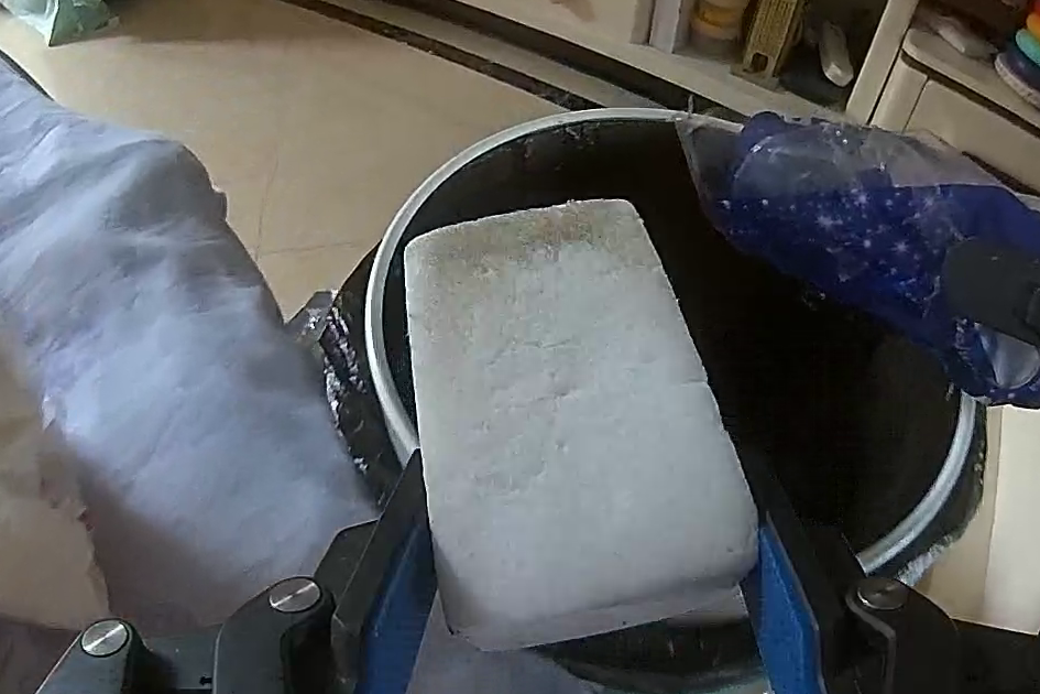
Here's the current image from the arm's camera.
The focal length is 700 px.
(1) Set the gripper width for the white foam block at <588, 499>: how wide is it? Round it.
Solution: 5 cm
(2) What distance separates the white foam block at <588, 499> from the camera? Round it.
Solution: 11 cm
